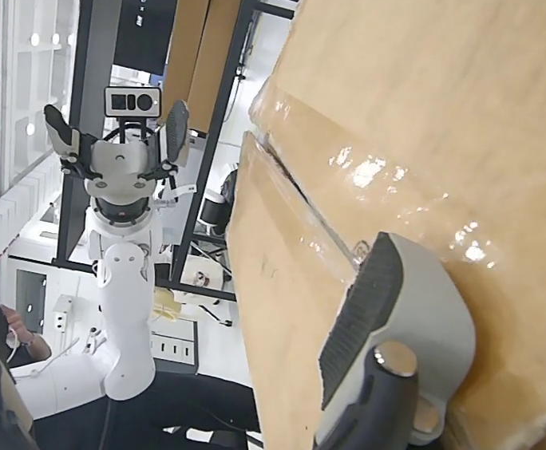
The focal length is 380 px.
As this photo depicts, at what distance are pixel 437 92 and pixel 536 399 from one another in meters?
0.08

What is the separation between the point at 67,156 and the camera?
1.081 ft

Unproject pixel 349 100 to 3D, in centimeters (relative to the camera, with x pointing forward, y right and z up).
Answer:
(17.2, 3.3, 5.2)

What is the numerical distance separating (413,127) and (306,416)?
0.12 metres

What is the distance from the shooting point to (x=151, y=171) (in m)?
0.36

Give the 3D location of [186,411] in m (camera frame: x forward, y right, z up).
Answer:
(0.903, -0.199, -0.442)

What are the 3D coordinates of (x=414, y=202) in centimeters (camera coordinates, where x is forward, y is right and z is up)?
(12.1, 4.0, 0.6)

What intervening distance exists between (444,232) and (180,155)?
0.27 m

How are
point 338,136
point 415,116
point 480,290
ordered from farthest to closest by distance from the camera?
point 338,136 > point 415,116 > point 480,290

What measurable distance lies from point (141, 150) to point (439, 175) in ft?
1.04

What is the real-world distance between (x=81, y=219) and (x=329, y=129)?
920 millimetres

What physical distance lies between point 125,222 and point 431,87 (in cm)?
38.6

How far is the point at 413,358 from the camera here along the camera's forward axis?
0.07 metres

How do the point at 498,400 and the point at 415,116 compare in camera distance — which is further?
the point at 415,116

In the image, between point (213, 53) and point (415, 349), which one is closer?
point (415, 349)

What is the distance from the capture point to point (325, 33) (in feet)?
0.69

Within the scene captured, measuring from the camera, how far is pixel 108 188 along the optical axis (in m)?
0.38

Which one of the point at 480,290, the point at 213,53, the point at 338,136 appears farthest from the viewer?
the point at 213,53

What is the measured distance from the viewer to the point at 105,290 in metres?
0.51

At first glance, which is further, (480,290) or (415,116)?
(415,116)

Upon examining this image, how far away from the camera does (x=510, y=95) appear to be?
0.10 meters

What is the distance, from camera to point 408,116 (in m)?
0.13

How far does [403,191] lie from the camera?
12.7cm
